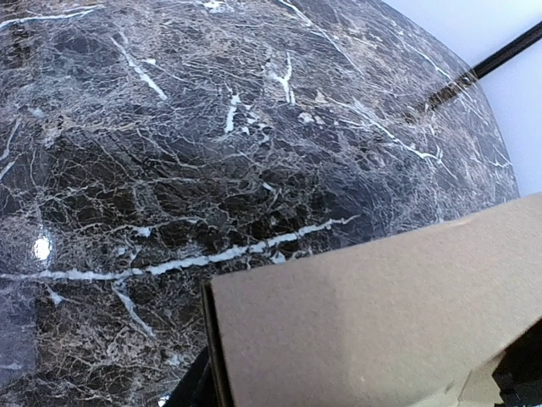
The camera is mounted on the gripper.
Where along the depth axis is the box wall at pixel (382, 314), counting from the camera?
Close to 7.0 cm.

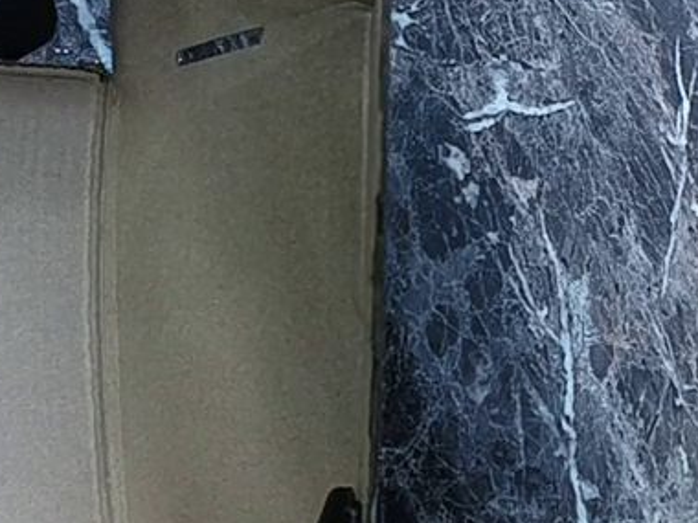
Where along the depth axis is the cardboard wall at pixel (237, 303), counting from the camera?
Close to 13.5 cm.

